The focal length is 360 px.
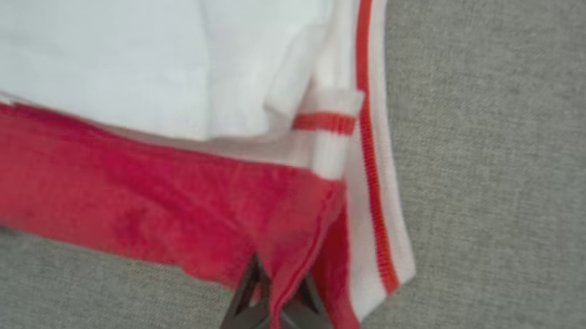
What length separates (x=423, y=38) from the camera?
0.128m

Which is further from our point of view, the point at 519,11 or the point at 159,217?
the point at 519,11

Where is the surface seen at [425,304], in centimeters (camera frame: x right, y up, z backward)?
(3.9, -4.1, -10.4)

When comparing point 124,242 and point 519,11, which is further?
point 519,11

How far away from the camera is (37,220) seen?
0.109 m

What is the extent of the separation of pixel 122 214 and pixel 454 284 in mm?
101

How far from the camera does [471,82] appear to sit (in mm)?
123

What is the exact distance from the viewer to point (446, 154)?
0.380 ft

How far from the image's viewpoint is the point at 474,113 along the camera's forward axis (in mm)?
120

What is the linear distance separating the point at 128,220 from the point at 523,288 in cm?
11.8

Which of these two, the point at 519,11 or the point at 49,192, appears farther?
the point at 519,11

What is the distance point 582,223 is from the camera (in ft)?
0.355

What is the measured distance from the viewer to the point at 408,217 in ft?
0.364

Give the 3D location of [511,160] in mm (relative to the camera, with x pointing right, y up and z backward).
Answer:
(66, 1, -115)

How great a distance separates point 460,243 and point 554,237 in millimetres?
27

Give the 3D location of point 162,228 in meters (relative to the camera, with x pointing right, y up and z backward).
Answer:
(-0.039, -0.019, -0.106)

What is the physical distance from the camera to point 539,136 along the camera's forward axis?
11.7 centimetres

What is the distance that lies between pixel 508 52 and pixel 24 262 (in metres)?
0.174

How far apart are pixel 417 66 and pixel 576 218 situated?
0.066m

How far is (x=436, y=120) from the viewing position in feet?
0.392

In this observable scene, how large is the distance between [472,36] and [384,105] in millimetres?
39
